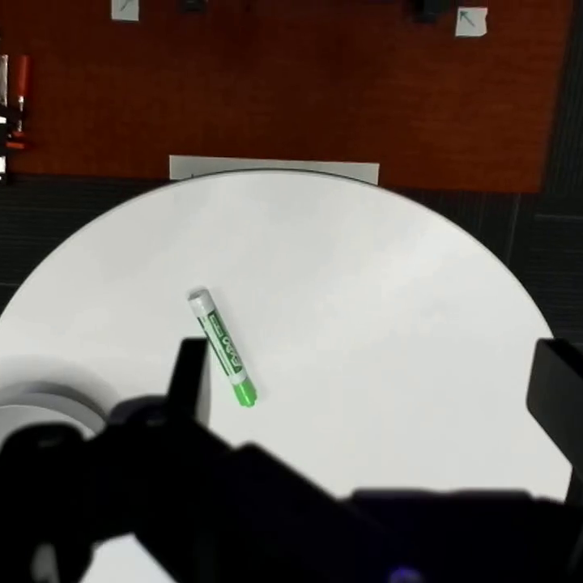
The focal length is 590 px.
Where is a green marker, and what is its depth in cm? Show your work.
Pixel: (203, 306)
Endpoints: (194, 289), (252, 405)
Size in the image = sqrt((252 - 194)^2 + (405 - 289)^2) = 130 px
Real size ≈ 12.6 cm
Distance from the camera = focal length * real size / size in the image = 590 * 12.6 / 130 = 57.2 cm
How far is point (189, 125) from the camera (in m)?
1.211
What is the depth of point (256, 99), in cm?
119.3
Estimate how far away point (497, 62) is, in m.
1.172
